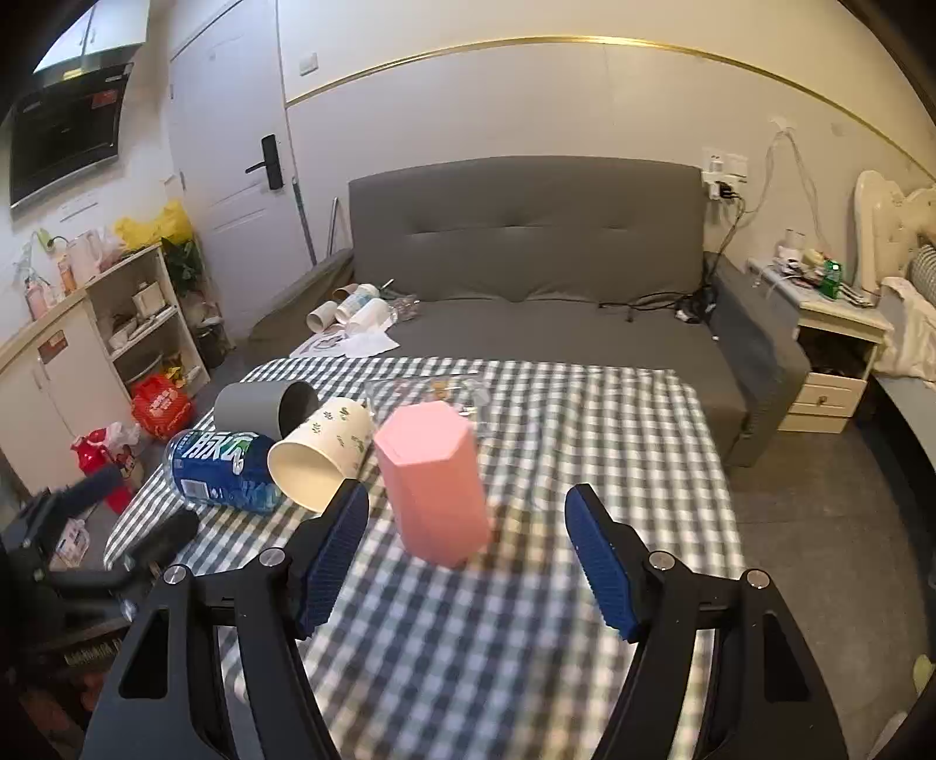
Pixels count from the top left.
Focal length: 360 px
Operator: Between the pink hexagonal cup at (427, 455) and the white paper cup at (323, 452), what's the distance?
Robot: 9.9 centimetres.
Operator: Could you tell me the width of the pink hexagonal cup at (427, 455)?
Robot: 5.3 centimetres.
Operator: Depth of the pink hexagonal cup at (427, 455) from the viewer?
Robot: 17.7 centimetres.
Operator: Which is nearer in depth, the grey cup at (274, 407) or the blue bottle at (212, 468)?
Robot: The blue bottle.
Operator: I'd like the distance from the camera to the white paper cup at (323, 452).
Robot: 23.5 centimetres.
